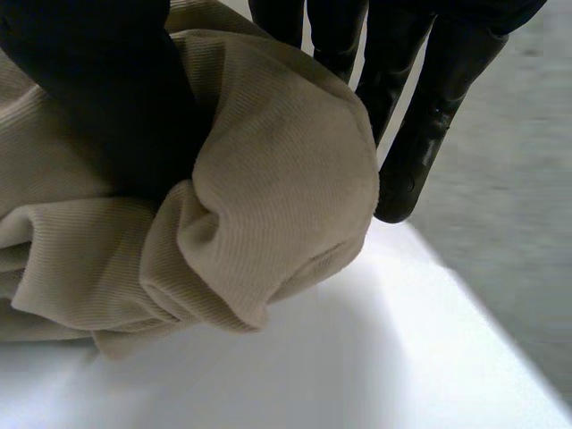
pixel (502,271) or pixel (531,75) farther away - Pixel (502,271)
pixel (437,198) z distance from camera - 0.483 m
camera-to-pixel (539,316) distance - 0.525 m
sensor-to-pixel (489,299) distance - 0.523 m
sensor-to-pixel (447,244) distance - 0.502 m
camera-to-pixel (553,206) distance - 0.473 m
